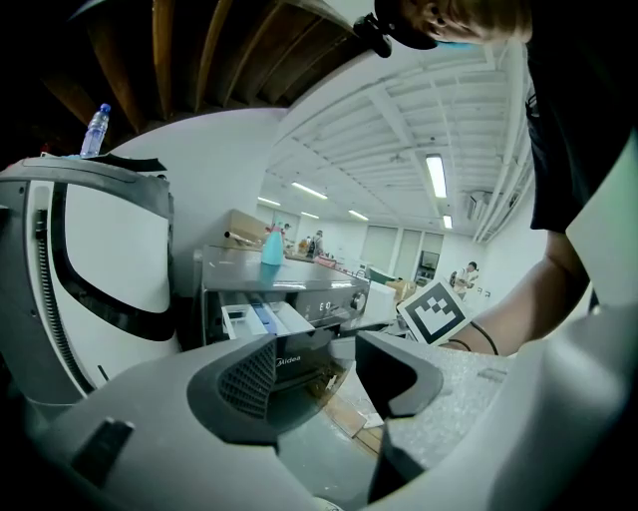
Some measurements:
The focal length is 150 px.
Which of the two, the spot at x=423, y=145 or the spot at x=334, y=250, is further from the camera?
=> the spot at x=334, y=250
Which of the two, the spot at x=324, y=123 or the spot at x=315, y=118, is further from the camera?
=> the spot at x=324, y=123
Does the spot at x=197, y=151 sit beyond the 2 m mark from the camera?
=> no
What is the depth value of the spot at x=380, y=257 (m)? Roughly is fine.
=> ~5.2 m
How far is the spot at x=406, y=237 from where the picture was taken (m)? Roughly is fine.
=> ~5.1 m
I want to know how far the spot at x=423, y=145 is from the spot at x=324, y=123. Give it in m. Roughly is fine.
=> ~1.4 m
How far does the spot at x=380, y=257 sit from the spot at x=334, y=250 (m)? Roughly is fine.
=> ~1.7 m
